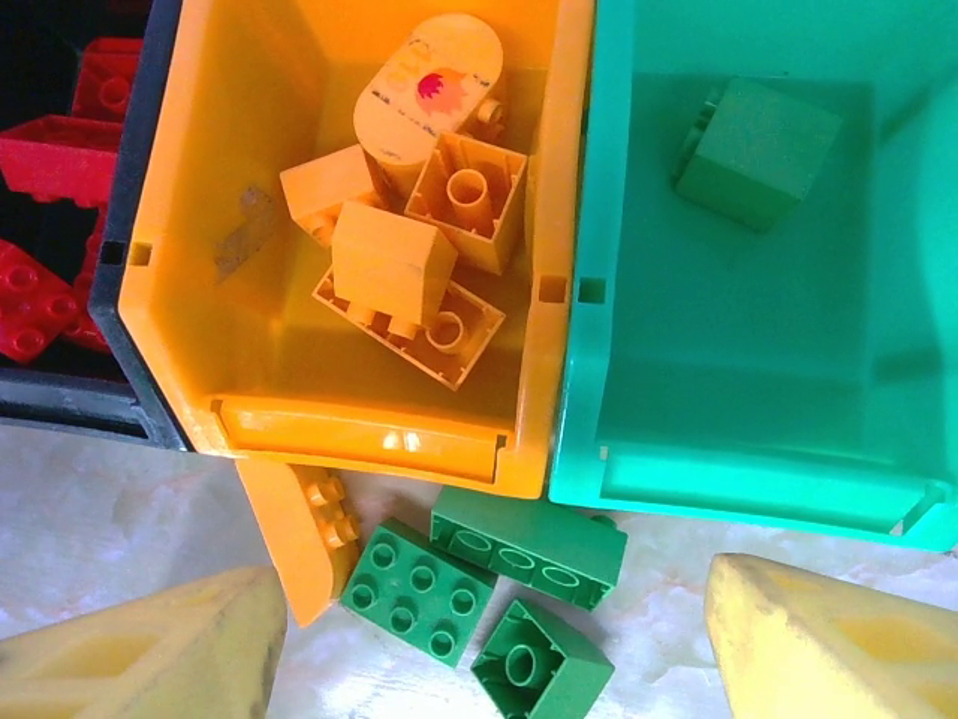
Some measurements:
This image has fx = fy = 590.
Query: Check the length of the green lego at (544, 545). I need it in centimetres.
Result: 6.2 centimetres.
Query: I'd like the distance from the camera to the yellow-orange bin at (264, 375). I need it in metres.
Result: 0.223 metres.
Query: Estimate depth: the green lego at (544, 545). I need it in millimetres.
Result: 188 millimetres.
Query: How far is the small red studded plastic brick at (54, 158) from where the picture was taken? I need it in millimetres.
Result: 203 millimetres.
